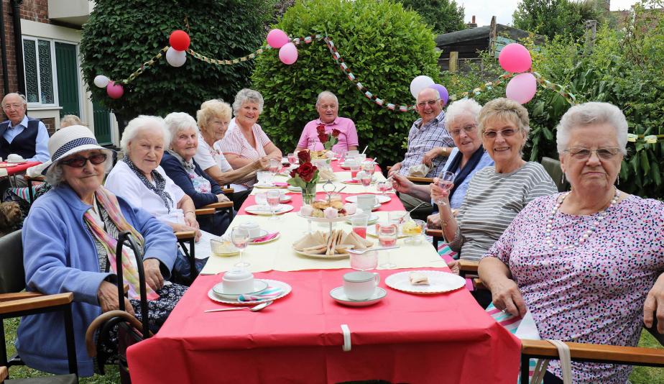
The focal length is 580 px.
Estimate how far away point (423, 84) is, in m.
6.996
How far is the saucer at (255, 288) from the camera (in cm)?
201.4
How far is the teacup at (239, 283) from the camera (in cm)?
197.7
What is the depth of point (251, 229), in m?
2.703
